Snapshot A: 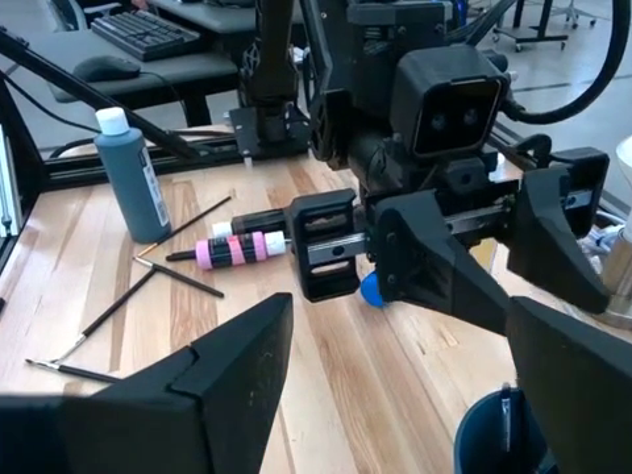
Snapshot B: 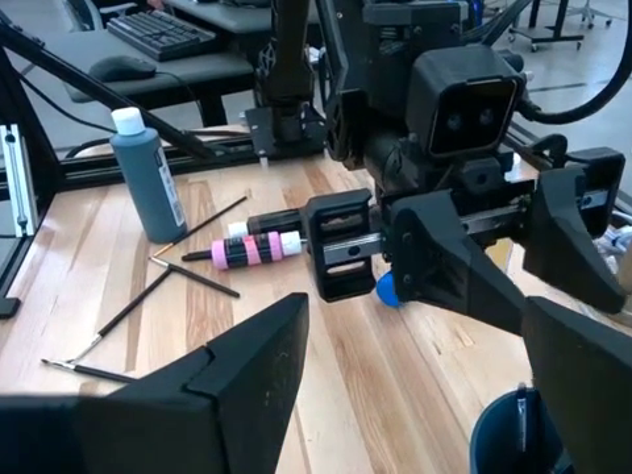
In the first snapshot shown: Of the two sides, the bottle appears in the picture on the left.
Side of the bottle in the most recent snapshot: left.
